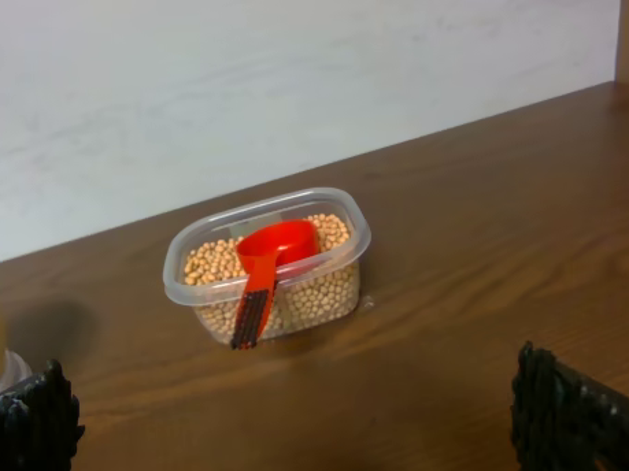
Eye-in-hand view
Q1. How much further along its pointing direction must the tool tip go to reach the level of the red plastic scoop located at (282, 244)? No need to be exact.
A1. 10 inches

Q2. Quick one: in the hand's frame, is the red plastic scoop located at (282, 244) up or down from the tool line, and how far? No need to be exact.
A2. down by 3 inches

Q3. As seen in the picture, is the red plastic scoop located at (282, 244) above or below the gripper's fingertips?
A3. above

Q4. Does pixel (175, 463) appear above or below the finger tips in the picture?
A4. below

